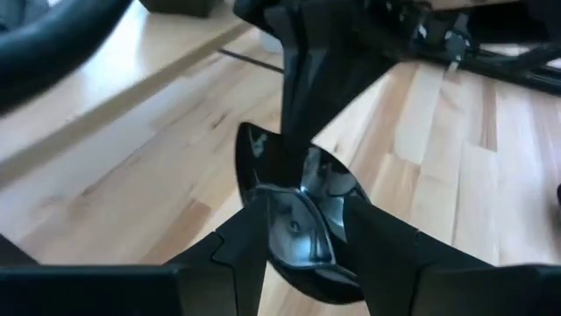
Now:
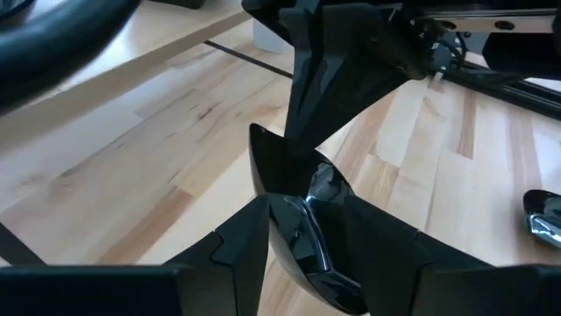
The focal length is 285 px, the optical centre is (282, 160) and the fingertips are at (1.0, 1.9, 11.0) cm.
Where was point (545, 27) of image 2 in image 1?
out of view
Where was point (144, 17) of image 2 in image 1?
[153, 31]
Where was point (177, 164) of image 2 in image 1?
[194, 176]
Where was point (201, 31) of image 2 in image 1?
[212, 41]
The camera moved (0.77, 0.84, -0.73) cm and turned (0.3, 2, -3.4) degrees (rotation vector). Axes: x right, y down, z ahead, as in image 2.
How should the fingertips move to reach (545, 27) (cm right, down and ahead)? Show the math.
Match in image 1: out of view, so can't triangulate
Estimated depth ≈ 9.1 cm
Right of the camera = (x − centre x) × depth ÷ focal length = (545 − 282) × 9.1 ÷ 285 = 8.4 cm
Down from the camera = (y − centre y) × depth ÷ focal length = (27 − 160) × 9.1 ÷ 285 = -4.2 cm
Offset = (right, down, depth) − fingertips = (8.4, -4.2, 9.1) − (1.0, 1.9, 11.0) = (7.4, -6.1, -1.9) cm
Between the fingers? no
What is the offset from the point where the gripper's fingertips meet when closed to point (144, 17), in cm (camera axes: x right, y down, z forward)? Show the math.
Match in image 1: (153, 31)
Lens distortion: small
Without the rotation = (153, 31) rotated by (-0.3, -2, 3.4) degrees = (149, 23)
Parallax in y = 23 − 17 = 6 px, too small to triangulate
Estimated depth ≈ 22.6 cm
Right of the camera ≈ -11.1 cm
Down from the camera ≈ -11.5 cm
Offset = (right, down, depth) − fingertips = (-11.1, -11.5, 22.6) − (1.0, 1.9, 11.0) = (-12.1, -13.4, 11.6) cm
Between the fingers? no
